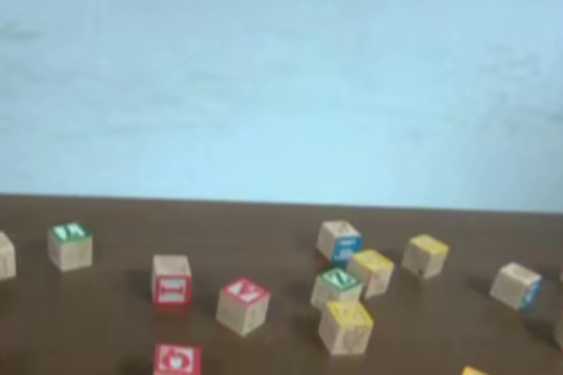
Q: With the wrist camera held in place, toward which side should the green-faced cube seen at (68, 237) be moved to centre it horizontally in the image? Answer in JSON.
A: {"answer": "right"}
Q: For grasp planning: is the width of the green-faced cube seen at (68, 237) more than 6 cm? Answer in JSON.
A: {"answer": false}
